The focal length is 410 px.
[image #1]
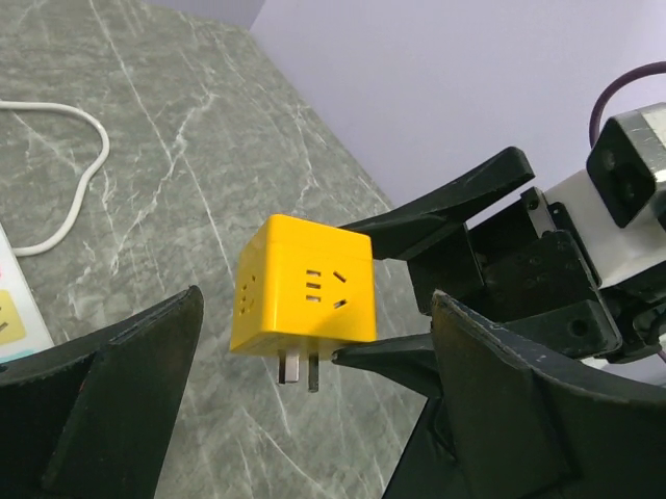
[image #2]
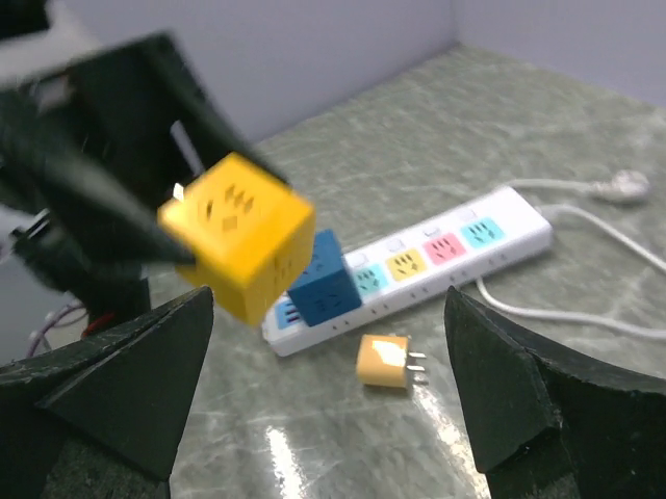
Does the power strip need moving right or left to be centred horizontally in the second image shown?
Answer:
Left
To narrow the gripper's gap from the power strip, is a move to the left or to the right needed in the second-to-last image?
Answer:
Left
